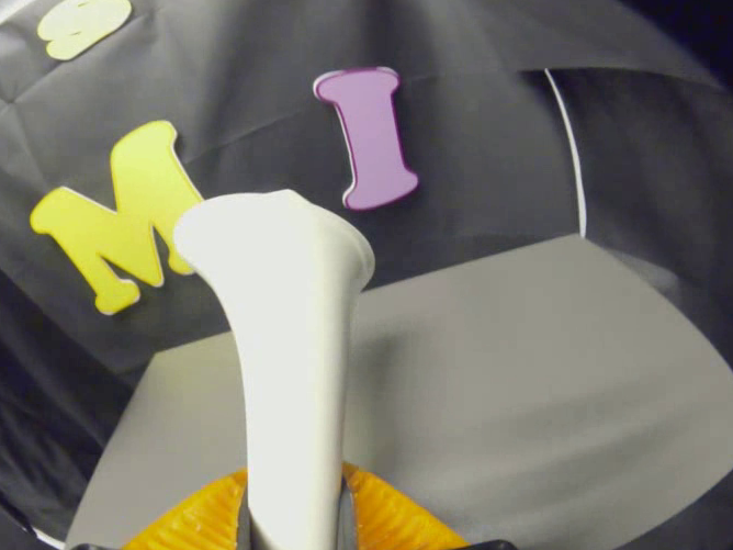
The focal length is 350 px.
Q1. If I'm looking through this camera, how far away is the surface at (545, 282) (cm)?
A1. 29.5 centimeters

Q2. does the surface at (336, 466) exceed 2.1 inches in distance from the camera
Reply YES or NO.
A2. YES

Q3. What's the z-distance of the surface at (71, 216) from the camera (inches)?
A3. 18.6 inches

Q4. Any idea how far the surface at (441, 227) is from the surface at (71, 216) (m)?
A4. 0.695 meters

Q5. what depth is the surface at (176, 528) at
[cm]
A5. 6.5 centimeters

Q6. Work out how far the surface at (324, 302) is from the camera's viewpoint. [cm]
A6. 13.7 centimeters

